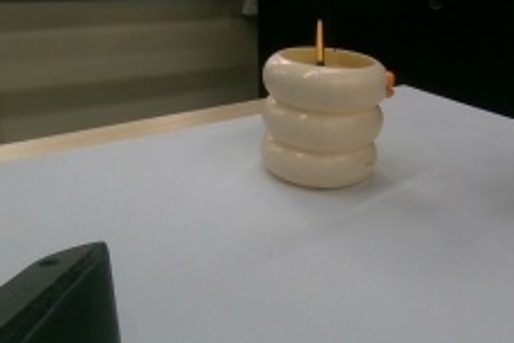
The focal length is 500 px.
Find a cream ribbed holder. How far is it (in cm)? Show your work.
Pixel: (323, 110)
Opposite edges: (264, 116), (383, 119)
Size in pixels = √((383 - 264)² + (119 - 116)²) = 119 px
Real size ≈ 9.6 cm
Depth = focal length × real size / size in pixels = 500 × 9.6 / 119 = 40.3 cm
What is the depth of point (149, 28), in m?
1.58
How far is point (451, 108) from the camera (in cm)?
66.2
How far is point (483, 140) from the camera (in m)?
0.56
